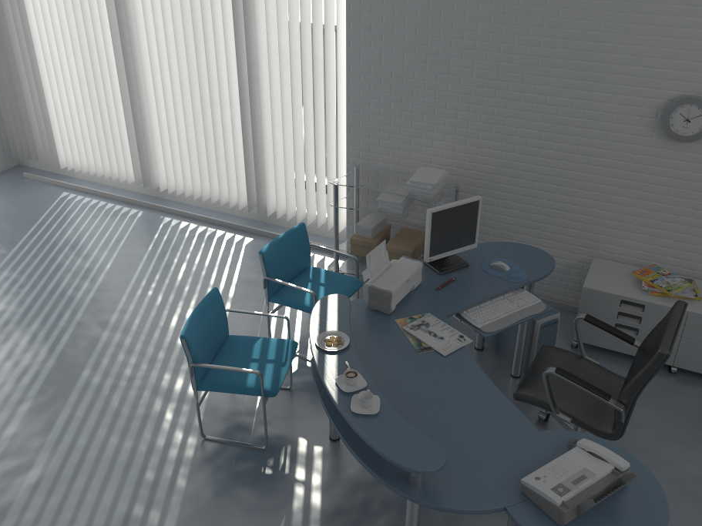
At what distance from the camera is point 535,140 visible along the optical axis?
4580 millimetres

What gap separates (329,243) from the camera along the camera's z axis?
5.89 metres

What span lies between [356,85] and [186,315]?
2.09 meters

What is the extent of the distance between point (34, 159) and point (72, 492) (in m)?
4.61

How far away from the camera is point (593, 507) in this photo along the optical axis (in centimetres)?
254

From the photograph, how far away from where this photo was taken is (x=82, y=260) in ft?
18.5

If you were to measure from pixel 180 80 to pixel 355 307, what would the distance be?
309cm

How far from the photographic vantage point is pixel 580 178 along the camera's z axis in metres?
4.56

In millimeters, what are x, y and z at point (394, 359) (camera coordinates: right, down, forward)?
(206, 461, 3291)

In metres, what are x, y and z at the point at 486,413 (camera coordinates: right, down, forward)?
(0.58, 0.65, 2.97)

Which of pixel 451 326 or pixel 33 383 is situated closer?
pixel 451 326

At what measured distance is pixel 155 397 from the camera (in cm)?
417

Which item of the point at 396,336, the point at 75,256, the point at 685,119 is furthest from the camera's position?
the point at 75,256

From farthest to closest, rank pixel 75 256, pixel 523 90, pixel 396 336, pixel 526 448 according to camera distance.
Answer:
pixel 75 256
pixel 523 90
pixel 396 336
pixel 526 448

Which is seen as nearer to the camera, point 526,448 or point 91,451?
point 526,448

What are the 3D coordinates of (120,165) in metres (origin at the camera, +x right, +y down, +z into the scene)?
(-2.24, -0.94, 6.57)

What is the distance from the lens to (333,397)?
285cm

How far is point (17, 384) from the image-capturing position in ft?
14.0

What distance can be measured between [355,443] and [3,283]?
3753 millimetres

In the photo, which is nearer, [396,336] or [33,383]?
[396,336]

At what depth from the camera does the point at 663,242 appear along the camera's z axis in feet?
14.8

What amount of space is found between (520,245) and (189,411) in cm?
226

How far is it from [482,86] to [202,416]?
9.12 ft
